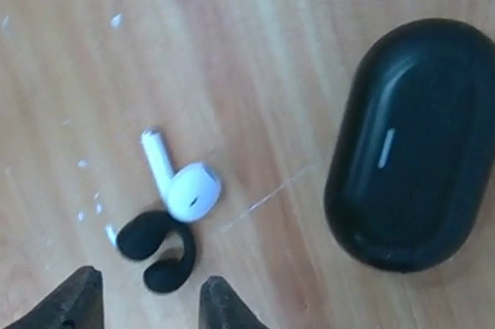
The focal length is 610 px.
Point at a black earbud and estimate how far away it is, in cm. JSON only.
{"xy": [143, 234], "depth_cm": 19.3}
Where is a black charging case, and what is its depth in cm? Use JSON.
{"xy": [430, 101], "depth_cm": 15.0}
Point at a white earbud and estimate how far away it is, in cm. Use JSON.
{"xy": [190, 187], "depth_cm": 18.5}
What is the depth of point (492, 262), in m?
0.174
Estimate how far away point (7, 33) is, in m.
0.205
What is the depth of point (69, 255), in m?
0.214
